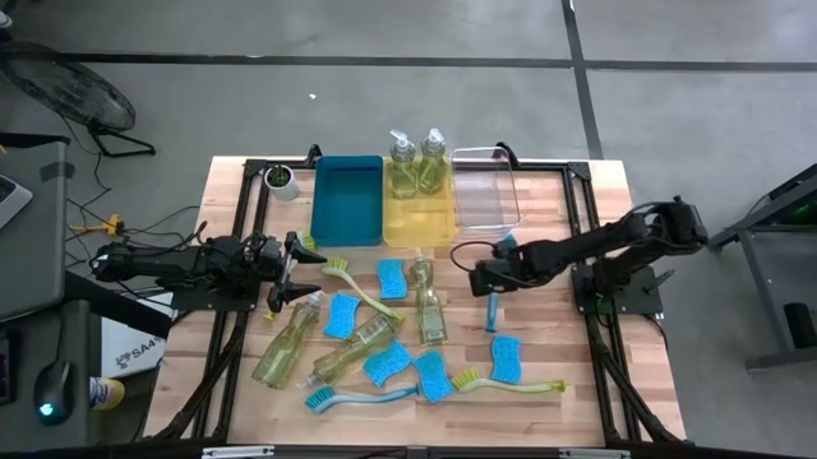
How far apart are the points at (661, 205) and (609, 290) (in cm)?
27.6
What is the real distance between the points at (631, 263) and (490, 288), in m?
0.295
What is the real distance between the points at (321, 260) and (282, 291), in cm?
11.8
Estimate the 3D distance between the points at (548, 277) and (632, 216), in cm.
18.5
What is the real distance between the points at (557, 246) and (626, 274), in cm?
21.4
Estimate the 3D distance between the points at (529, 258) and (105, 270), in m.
0.893
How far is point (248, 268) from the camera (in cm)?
85.5
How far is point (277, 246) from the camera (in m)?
0.832
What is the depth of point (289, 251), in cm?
91.3
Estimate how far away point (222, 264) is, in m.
0.789
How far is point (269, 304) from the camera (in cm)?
81.1
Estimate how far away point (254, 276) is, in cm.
85.9
